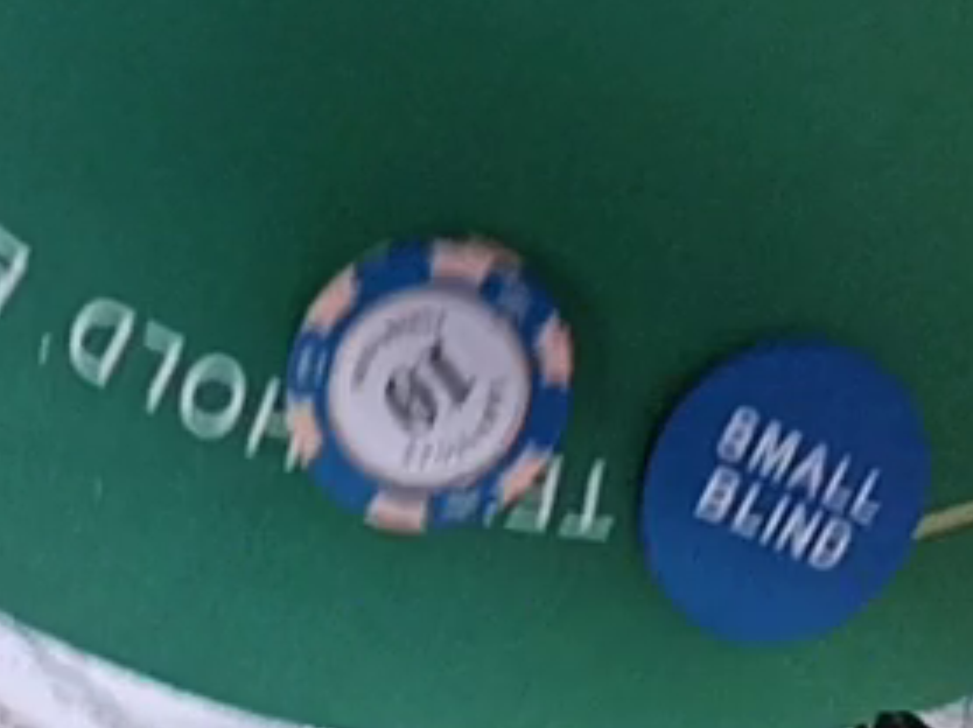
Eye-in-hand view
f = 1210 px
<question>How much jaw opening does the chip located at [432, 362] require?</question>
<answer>Approximately 39 millimeters.</answer>
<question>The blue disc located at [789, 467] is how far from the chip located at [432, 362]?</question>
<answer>The distance is about 59 millimeters.</answer>
